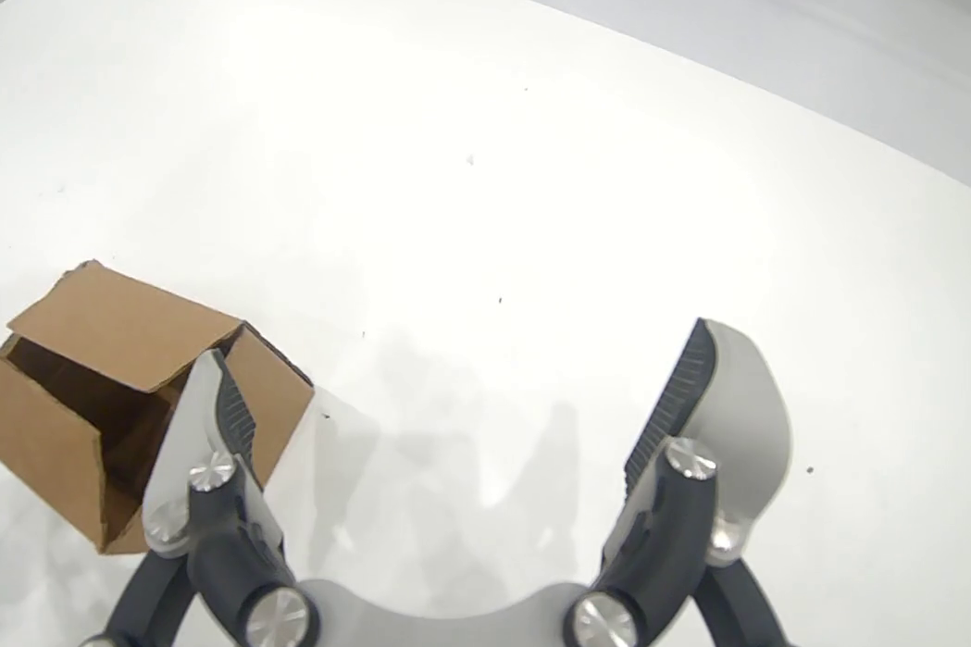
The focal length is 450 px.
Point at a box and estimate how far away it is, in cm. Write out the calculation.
Location: (29, 405)
Endpoints: (40, 496), (204, 307)
Size in the image = √((204 - 40)² + (496 - 307)²) = 250 px
True size ≈ 7.9 cm
Distance = focal length × true size / size in the image = 450 × 7.9 / 250 = 14.2 cm
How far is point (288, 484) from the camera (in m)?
0.211
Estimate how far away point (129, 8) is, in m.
0.387
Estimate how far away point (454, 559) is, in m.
0.196
